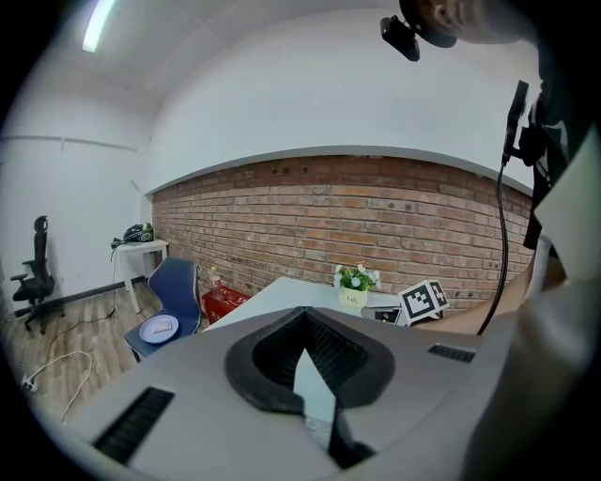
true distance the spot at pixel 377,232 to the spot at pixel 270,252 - 607 mm
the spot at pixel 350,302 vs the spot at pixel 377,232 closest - The spot at pixel 350,302
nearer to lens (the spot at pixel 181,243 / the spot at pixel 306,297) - The spot at pixel 306,297
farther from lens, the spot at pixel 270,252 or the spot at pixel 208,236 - The spot at pixel 208,236
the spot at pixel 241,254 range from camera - 941 mm
